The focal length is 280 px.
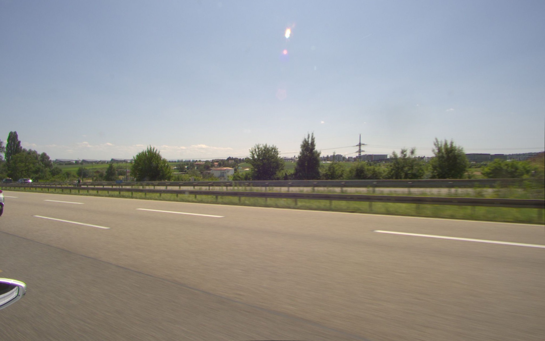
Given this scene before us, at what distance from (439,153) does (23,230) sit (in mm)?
31741

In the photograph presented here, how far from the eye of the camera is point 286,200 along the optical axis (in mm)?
17786

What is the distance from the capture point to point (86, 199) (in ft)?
70.6

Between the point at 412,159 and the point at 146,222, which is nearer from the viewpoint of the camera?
the point at 146,222

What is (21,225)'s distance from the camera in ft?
29.9

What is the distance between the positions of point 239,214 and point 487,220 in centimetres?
947

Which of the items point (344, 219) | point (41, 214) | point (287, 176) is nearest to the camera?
point (344, 219)

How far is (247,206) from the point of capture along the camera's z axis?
15.9 m

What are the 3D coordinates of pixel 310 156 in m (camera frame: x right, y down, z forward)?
(4.70, -2.30, 34.77)

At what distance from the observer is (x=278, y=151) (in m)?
40.9

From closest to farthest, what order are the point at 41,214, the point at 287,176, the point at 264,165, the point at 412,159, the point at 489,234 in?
the point at 489,234 < the point at 41,214 < the point at 412,159 < the point at 287,176 < the point at 264,165

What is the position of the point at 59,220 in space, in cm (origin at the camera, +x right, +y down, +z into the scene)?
(-790, 159, 1032)

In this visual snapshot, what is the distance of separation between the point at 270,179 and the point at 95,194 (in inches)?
824

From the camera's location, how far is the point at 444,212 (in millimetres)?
11889

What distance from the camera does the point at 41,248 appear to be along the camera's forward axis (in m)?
6.16

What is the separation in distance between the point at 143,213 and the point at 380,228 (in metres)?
9.91

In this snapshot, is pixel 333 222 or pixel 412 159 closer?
pixel 333 222

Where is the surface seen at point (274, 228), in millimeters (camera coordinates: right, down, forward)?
(43, 1576, 8683)

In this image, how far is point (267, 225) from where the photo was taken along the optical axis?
9308mm

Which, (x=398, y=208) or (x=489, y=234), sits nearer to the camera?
(x=489, y=234)

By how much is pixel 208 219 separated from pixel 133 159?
51686 mm

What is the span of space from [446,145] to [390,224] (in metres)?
23.3

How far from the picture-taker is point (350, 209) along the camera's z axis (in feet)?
43.3
